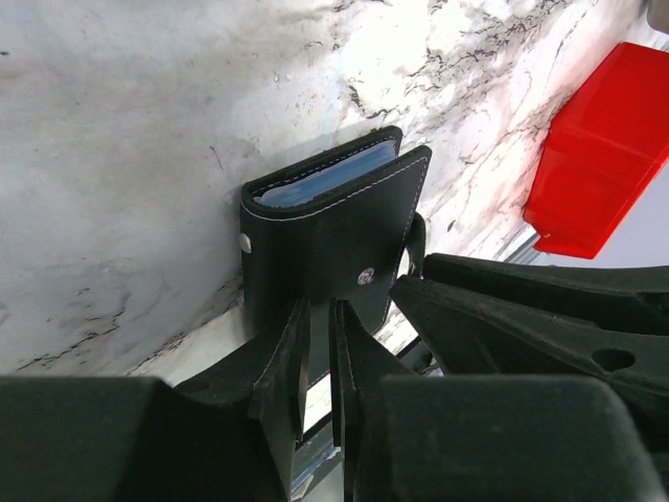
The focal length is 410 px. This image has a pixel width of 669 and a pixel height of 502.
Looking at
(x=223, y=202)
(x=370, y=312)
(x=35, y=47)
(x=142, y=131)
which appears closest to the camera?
(x=35, y=47)

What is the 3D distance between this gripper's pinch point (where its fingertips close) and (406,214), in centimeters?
5.0

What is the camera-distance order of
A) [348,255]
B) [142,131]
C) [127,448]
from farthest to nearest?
1. [348,255]
2. [142,131]
3. [127,448]

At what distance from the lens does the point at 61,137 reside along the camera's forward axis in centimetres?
7.6

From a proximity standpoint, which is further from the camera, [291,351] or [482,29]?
[482,29]

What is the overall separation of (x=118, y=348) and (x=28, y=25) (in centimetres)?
8.3

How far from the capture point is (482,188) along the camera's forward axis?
28.0 cm

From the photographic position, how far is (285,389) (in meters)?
0.09

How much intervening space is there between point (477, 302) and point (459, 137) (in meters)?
0.10

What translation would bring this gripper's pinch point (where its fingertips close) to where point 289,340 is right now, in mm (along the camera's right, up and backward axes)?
(-5, -2, 49)

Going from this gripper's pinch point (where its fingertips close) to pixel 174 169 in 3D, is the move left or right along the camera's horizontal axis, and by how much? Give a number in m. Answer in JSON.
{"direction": "left", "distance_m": 0.033}

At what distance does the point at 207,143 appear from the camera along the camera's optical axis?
0.10m

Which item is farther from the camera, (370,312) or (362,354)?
(370,312)

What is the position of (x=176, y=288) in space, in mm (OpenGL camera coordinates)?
(-48, -9, -120)

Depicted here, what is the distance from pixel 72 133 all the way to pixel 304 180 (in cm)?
6.2

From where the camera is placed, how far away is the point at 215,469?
0.167ft

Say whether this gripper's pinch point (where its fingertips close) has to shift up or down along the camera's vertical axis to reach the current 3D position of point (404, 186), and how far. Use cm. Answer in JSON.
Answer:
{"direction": "up", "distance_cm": 4.4}

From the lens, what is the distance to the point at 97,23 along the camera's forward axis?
2.79 inches

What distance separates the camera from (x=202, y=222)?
0.11 meters

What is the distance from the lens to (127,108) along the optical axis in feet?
0.27

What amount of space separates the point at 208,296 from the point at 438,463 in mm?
115

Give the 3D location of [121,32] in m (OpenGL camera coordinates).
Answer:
(-0.040, 0.041, -0.074)

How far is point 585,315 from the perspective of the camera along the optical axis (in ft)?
0.46

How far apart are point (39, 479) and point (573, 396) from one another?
0.04 metres

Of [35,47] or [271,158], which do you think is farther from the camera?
[271,158]

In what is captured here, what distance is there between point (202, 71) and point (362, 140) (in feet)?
0.22

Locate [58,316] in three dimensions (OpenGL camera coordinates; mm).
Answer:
(-67, -14, -96)
